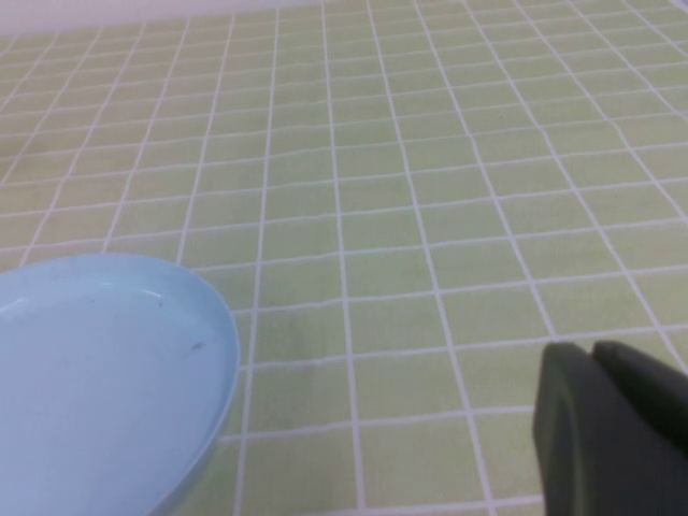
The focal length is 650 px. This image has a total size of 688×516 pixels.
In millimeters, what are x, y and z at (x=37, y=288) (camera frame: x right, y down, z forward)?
(-165, 9, 356)

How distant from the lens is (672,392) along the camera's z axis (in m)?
0.095

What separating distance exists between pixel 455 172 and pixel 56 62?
41.6 centimetres

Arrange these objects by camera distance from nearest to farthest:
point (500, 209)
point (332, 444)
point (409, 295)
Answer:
1. point (332, 444)
2. point (409, 295)
3. point (500, 209)

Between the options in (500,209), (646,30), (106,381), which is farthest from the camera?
(646,30)

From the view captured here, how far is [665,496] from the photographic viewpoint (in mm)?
68

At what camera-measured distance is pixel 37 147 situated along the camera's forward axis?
19.50 inches

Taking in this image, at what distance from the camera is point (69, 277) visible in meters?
0.358

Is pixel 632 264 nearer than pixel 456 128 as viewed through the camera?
Yes

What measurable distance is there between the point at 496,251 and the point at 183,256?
0.179 meters

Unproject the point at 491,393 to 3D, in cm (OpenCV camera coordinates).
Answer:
(6.6, 5.4, 28.9)

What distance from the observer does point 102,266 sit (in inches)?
14.04

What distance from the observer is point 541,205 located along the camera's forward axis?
0.391 meters

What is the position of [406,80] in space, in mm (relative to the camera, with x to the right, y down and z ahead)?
(53, -157, 535)

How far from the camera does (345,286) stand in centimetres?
35.0

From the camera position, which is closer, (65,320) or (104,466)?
(104,466)

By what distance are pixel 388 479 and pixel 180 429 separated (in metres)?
0.094

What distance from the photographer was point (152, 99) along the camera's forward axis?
0.545 meters

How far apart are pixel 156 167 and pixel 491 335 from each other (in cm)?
27.1

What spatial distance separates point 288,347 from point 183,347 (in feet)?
0.172

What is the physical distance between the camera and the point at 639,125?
45.2 centimetres

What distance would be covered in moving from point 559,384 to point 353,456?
0.177 meters

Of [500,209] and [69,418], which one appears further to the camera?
[500,209]
